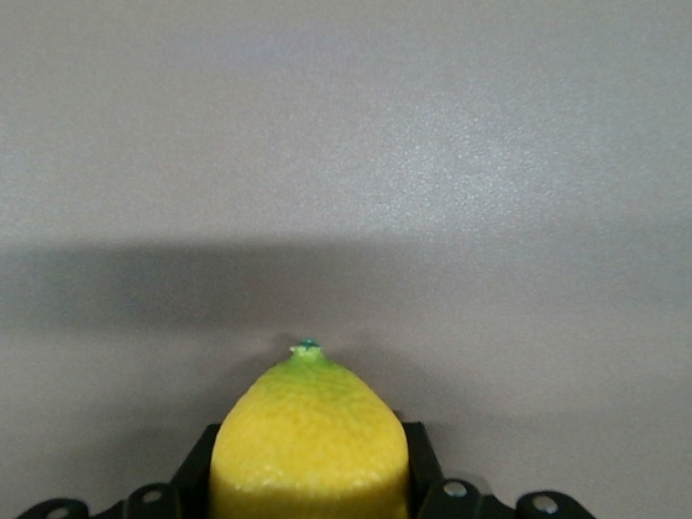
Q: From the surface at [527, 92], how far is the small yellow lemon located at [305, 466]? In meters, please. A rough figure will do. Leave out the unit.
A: 0.13
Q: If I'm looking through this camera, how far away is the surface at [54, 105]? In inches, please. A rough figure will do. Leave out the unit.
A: 6
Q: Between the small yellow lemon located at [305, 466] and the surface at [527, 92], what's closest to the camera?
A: small yellow lemon located at [305, 466]
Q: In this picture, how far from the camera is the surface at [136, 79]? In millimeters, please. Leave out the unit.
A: 152
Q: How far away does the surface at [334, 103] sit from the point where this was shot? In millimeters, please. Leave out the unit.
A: 153
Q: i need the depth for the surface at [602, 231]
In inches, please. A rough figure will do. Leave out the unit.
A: 6
